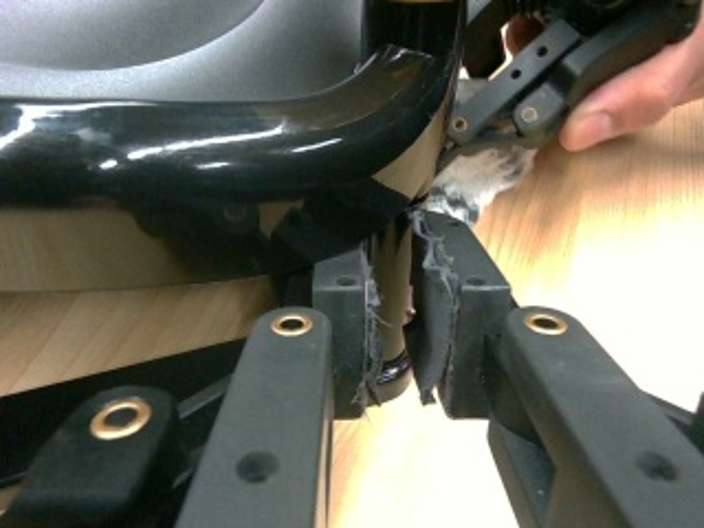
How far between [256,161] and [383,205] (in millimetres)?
26

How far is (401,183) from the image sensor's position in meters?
0.087

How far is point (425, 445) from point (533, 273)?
0.279 ft

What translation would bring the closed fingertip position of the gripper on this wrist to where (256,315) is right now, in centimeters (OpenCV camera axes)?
(-4.6, 1.1, 6.2)

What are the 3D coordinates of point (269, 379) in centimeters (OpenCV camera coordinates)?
(-1.1, 1.5, 6.3)

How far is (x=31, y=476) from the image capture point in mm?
50

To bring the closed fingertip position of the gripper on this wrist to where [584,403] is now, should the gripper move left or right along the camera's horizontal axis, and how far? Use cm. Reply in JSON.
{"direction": "right", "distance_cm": 1.7}

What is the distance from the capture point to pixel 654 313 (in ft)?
0.585

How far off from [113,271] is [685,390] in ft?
0.575

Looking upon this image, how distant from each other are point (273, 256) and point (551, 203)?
0.172 meters

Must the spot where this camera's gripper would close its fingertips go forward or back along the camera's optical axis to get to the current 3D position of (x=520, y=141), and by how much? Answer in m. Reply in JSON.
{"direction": "forward", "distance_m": 0.050}

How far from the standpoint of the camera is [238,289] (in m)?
0.183

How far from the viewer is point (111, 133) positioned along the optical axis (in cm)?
6.7

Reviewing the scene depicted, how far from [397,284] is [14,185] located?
0.237 feet

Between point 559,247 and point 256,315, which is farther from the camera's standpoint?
point 559,247

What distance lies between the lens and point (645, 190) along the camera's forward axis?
0.226 meters

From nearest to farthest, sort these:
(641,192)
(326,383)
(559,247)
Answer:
(326,383) < (559,247) < (641,192)

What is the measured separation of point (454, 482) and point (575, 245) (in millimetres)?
116

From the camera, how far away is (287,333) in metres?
0.072

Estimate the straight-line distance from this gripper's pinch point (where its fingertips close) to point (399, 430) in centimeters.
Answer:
5.5

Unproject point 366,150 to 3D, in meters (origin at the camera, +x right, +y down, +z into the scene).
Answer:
(0.002, -0.019, 0.079)

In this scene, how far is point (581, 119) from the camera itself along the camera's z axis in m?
0.160

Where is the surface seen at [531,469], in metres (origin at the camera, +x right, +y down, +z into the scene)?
(0.025, 0.029, 0.067)

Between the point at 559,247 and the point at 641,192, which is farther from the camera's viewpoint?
the point at 641,192

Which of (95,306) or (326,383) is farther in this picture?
(95,306)

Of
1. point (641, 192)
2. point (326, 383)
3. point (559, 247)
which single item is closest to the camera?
point (326, 383)

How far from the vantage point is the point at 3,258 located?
0.070m
